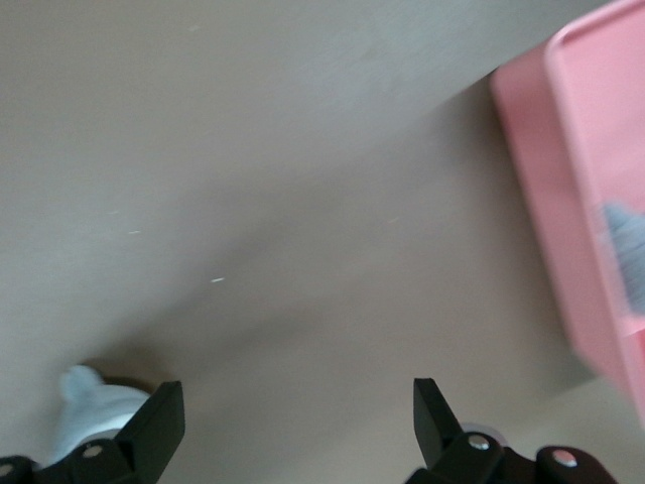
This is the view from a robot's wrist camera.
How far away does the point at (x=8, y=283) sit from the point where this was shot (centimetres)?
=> 35.6 centimetres
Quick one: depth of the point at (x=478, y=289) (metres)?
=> 0.379 metres
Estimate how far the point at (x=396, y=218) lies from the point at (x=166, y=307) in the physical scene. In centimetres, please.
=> 23.3 centimetres
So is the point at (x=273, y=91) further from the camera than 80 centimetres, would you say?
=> no
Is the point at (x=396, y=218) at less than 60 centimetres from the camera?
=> yes
